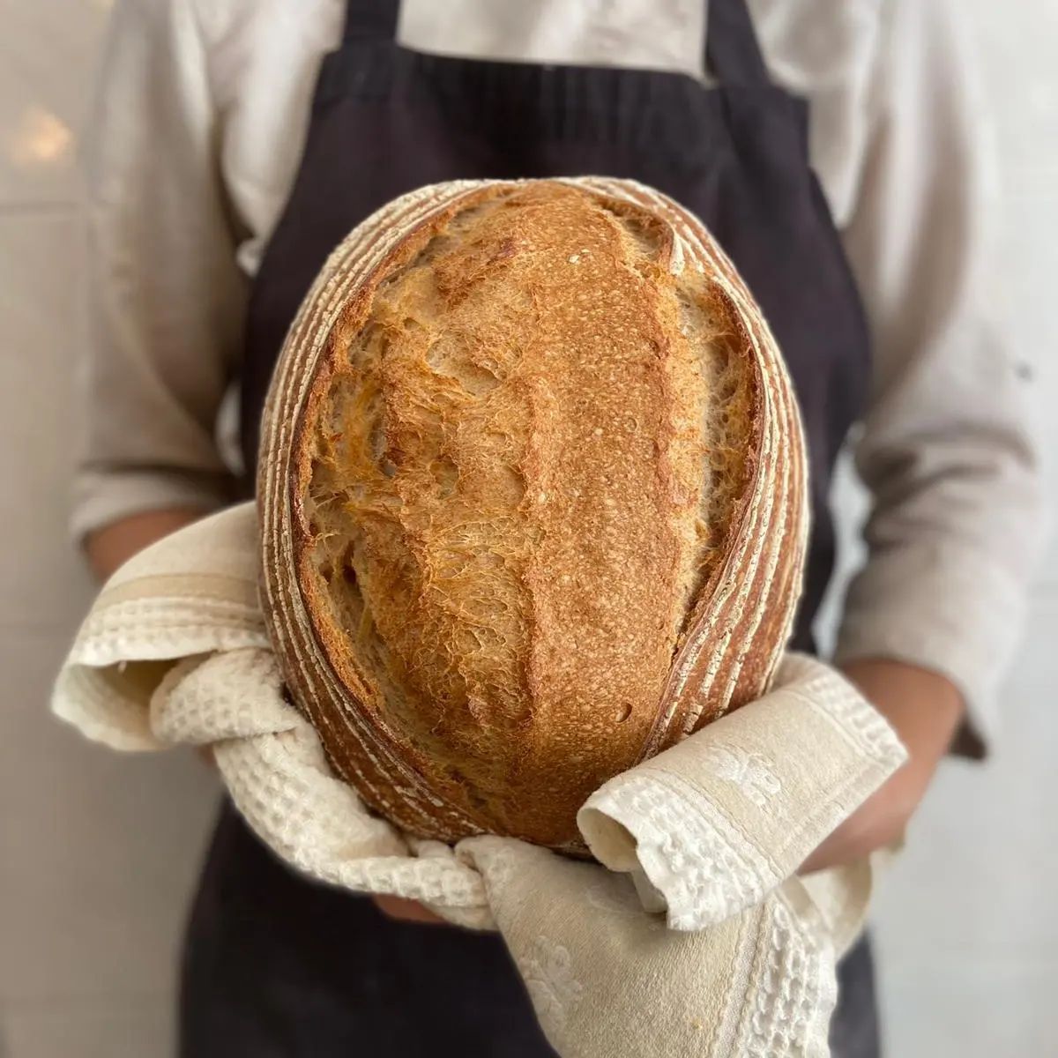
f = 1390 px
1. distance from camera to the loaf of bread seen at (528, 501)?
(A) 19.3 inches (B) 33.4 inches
A
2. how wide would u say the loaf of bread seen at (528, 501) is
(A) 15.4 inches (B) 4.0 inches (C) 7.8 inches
C
